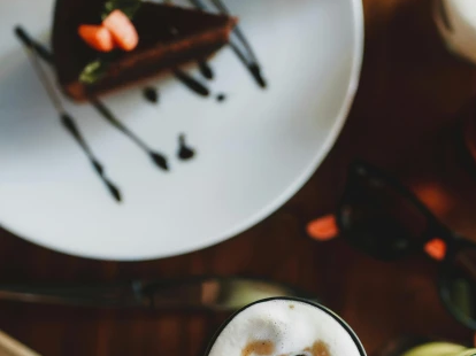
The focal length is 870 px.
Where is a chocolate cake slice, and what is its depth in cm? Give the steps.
Position in the image: (151, 52)
Edges: (54, 52), (231, 29)
Span in pixels = √((231 − 54)² + (52 − 29)²) = 178 px
Actual span ≈ 10.9 cm
Distance from the camera = focal length × actual span / span in pixels = 870 × 10.9 / 178 = 53.3 cm
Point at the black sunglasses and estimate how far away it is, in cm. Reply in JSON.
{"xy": [421, 230], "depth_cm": 54.0}
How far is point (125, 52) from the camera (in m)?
0.537
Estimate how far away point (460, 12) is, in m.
0.510
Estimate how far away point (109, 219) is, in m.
0.519
